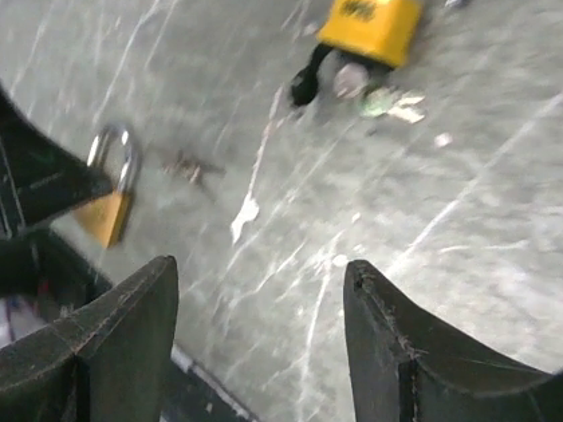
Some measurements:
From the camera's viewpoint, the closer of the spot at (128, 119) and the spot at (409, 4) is the spot at (409, 4).
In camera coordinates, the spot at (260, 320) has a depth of 16 inches.
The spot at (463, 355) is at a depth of 3 inches.
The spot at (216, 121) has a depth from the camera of 16 inches.
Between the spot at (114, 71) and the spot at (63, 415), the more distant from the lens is the spot at (114, 71).
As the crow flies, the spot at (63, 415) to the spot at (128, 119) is 17 inches.
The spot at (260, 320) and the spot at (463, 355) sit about 13 inches from each other.
